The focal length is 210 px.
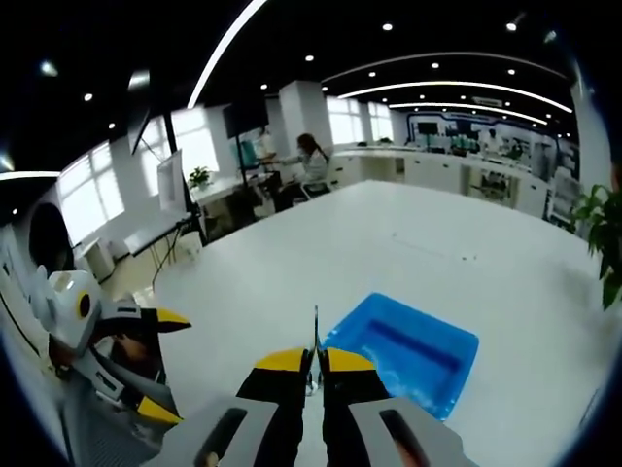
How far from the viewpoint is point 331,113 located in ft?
15.190

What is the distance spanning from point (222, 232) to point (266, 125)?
140.2 centimetres

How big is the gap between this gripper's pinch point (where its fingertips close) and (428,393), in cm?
17.9

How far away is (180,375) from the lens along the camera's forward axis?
0.233 m

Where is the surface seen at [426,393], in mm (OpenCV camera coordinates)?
(134, 171, 173)

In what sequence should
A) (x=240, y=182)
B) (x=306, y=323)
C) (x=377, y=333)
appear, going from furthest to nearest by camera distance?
(x=240, y=182) → (x=306, y=323) → (x=377, y=333)

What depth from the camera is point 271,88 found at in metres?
3.389

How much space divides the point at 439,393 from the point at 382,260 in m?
0.303

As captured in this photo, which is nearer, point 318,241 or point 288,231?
point 318,241

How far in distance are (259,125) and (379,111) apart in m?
5.538

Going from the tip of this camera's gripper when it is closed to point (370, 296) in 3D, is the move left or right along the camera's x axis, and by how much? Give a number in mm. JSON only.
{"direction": "right", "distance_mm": 75}

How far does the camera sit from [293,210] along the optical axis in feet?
2.672

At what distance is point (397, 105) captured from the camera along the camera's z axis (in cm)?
489.1

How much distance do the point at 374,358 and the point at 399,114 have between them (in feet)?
23.191

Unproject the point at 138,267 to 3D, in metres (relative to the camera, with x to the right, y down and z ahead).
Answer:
(-2.857, 0.280, 2.467)

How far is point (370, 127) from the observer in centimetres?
536.9

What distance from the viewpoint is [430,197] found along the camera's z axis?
0.744 metres

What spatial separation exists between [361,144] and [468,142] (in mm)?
3101

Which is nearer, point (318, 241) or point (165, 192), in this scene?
point (318, 241)

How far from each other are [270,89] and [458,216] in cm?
466.8

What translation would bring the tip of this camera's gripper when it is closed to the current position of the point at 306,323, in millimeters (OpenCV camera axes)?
(-15, 56, 189)

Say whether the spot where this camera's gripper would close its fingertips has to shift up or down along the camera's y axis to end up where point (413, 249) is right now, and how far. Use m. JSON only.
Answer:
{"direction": "up", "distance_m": 0.063}

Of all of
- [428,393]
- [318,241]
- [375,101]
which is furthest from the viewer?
[375,101]

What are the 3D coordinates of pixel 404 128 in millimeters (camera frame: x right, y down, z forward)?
(2881, -3806, 5209)

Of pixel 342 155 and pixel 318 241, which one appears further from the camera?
pixel 342 155

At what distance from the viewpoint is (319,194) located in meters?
2.210

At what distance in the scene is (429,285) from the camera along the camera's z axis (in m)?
0.335
